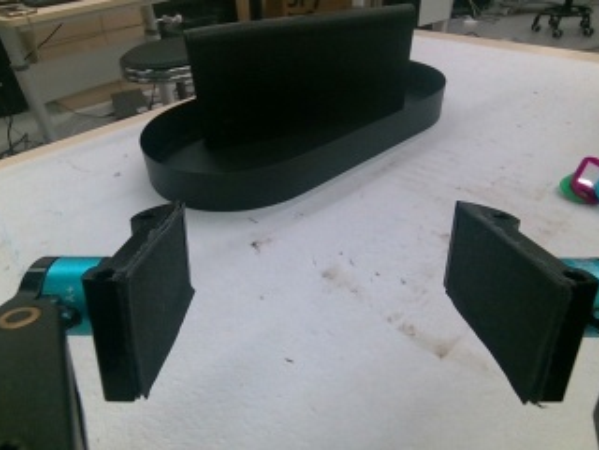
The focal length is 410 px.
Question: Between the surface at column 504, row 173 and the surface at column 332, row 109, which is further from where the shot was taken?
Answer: the surface at column 332, row 109

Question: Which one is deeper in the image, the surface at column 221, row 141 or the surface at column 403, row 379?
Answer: the surface at column 221, row 141

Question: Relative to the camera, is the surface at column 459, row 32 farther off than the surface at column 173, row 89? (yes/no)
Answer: yes

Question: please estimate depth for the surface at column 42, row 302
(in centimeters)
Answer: 7 cm

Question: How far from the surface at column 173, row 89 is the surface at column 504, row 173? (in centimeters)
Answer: 127 cm

